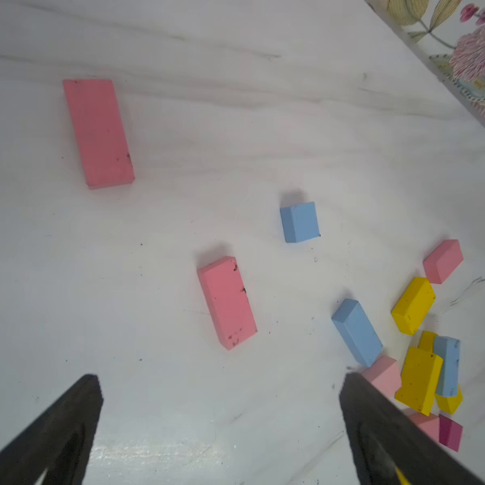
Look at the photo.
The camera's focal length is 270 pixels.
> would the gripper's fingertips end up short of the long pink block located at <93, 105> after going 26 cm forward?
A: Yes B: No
B
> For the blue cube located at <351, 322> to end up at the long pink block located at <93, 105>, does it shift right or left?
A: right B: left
B
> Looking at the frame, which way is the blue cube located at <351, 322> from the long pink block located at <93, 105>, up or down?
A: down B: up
A
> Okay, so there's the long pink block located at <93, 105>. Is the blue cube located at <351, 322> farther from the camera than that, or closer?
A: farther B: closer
A
